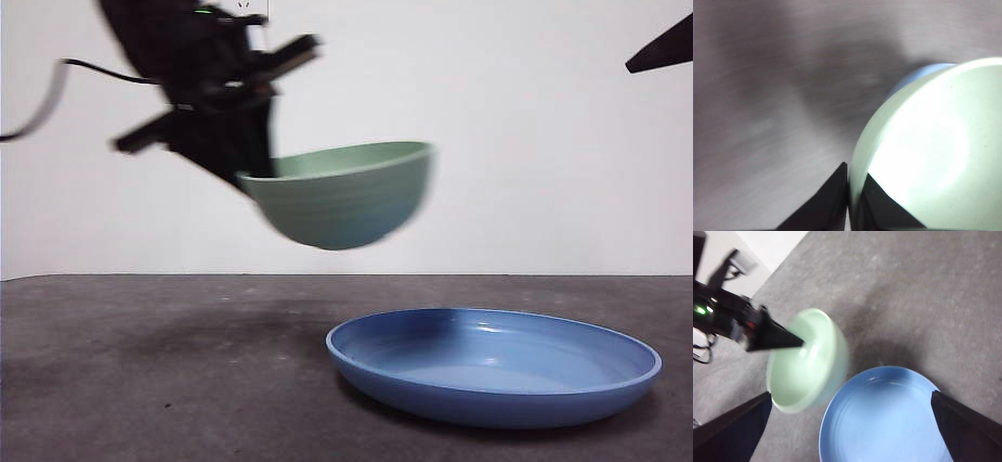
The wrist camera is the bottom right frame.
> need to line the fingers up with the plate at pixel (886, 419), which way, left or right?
Right
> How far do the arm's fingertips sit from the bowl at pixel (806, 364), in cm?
Roughly 25.9 cm
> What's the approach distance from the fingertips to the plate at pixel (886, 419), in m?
Roughly 0.165 m
